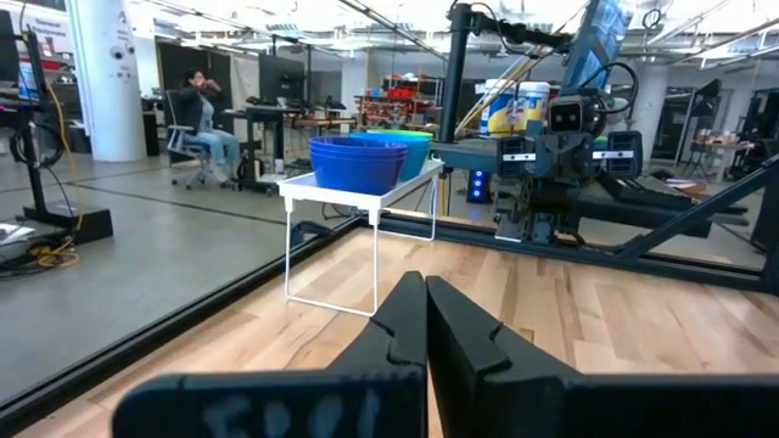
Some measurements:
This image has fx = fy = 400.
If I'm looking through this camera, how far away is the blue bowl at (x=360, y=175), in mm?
The camera is 473 millimetres from the blue bowl at (x=360, y=175).

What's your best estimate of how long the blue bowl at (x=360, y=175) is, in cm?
around 10.6 centimetres

